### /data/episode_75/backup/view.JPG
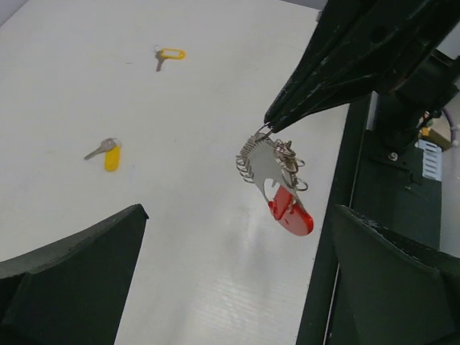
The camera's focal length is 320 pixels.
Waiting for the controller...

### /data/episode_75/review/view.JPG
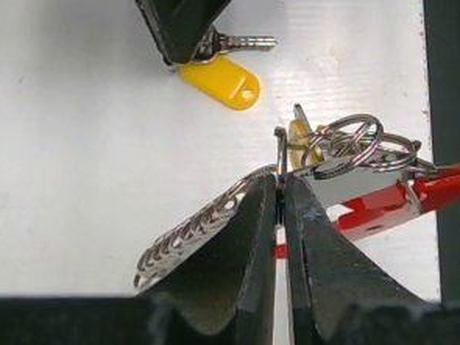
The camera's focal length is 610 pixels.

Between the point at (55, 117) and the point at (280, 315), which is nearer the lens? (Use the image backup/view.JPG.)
The point at (280, 315)

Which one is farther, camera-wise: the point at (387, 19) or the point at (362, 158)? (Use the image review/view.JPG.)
The point at (387, 19)

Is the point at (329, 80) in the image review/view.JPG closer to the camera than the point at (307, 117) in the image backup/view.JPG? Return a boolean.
True

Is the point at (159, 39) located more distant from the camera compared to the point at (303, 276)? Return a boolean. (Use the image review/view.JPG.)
True

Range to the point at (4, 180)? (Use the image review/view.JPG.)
339 millimetres

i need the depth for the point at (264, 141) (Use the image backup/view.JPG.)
229 millimetres

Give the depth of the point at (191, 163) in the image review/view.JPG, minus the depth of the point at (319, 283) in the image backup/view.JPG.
-90 millimetres

